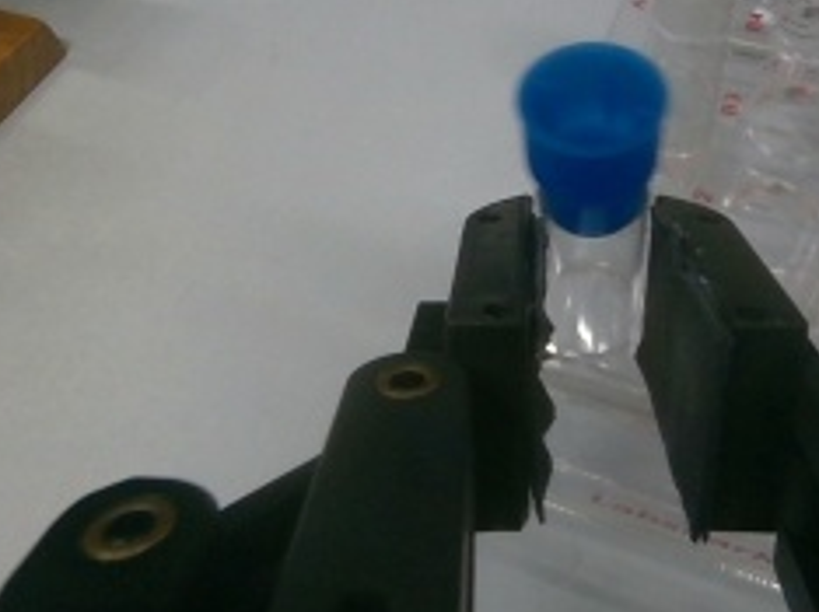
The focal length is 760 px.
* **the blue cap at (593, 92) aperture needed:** 1.3 cm
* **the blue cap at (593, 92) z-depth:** 7.7 cm
